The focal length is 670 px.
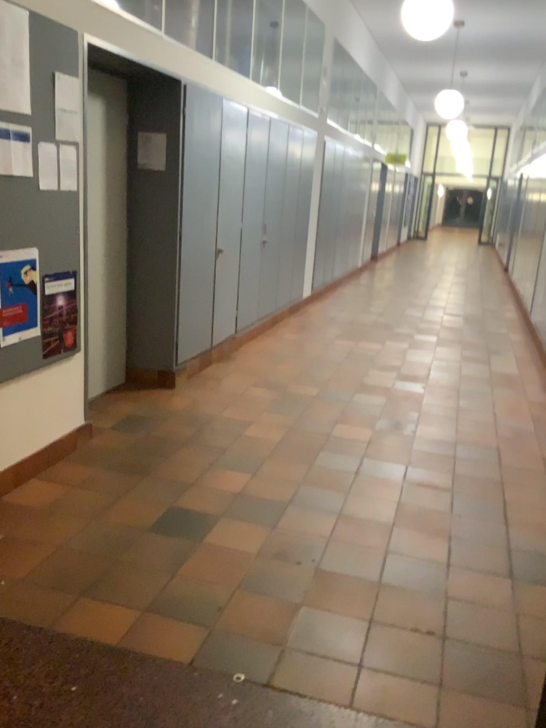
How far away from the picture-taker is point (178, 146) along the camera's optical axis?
454 cm

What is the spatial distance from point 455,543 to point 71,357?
6.98ft

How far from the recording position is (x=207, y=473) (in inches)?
138

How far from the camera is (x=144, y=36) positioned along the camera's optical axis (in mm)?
3808

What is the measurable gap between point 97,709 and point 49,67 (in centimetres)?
265

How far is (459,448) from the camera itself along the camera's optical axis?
410 cm

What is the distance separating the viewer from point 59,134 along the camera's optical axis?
315cm

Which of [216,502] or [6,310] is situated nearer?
[6,310]

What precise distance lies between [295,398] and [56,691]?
10.0ft

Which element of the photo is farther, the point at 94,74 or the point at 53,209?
the point at 94,74

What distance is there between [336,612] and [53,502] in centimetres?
141

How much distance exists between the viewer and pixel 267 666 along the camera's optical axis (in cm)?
212

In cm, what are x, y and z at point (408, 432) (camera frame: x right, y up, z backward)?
(87, -44, -430)

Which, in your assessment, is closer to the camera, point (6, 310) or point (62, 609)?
point (62, 609)

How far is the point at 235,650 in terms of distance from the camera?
2.18 m

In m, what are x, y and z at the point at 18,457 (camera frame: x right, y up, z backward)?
(-1.22, -0.45, -3.20)

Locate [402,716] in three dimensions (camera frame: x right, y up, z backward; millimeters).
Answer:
(374, -1019, -1949)

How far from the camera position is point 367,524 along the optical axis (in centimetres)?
309

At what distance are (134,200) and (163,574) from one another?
2.96 metres

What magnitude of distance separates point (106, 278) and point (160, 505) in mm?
2007

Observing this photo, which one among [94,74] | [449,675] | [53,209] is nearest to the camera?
[449,675]

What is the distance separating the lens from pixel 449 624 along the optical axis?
94.1 inches

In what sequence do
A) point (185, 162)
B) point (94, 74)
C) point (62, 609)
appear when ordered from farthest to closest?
1. point (185, 162)
2. point (94, 74)
3. point (62, 609)
